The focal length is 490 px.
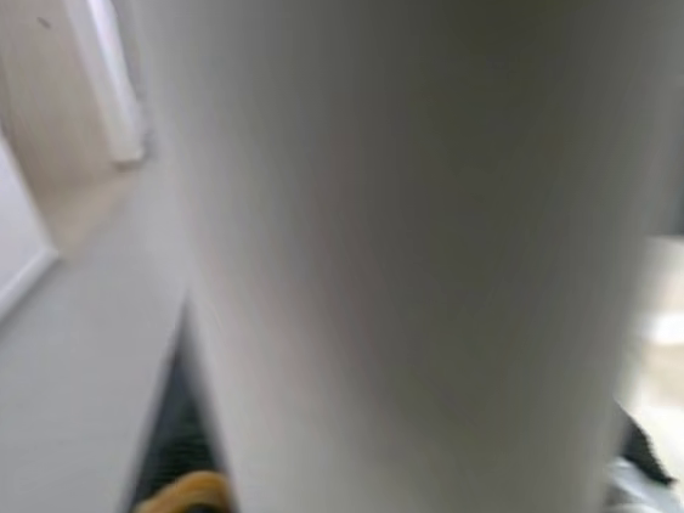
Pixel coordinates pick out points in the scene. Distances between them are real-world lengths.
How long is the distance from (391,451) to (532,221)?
0.03 meters

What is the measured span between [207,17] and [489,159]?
0.105 feet

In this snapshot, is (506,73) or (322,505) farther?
(322,505)

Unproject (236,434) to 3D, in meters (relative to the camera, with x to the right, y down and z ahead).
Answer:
(-0.016, 0.026, 0.071)

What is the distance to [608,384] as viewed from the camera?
0.07 metres

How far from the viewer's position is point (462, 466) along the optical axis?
6.5 cm

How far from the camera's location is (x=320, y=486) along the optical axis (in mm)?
69

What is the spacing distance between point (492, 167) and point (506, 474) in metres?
0.04

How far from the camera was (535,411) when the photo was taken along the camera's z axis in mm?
64

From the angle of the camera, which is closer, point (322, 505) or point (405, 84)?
point (405, 84)

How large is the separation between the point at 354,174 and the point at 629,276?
36 millimetres

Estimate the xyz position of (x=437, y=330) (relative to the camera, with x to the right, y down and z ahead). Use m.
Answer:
(0.011, 0.008, 0.056)

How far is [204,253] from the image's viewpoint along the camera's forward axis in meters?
0.06

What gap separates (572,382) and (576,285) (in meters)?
0.01

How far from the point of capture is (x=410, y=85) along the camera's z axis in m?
0.05

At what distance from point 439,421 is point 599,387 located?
0.02 metres

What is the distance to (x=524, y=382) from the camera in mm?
61

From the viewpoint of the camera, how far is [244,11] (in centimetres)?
4.9

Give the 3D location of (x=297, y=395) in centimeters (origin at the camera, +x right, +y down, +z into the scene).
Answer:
(-0.6, 1.8, 6.2)

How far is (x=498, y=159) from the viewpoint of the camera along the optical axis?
5.1 centimetres
